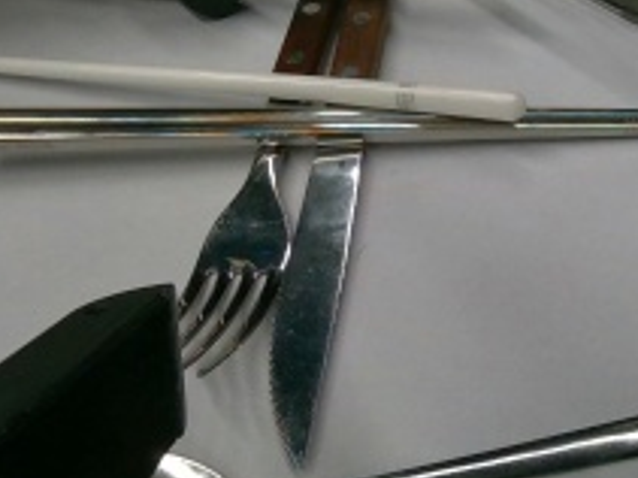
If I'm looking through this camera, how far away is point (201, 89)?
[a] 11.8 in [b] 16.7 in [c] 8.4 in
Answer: [c] 8.4 in
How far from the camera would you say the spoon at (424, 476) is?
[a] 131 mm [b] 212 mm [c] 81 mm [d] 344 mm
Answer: [a] 131 mm
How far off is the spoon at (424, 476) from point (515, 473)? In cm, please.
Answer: 1.8 cm
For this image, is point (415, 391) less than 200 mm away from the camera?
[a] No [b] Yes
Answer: [b] Yes
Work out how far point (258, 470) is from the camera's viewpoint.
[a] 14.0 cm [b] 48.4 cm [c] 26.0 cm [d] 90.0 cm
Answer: [a] 14.0 cm
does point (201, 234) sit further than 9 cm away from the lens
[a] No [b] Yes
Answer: [b] Yes
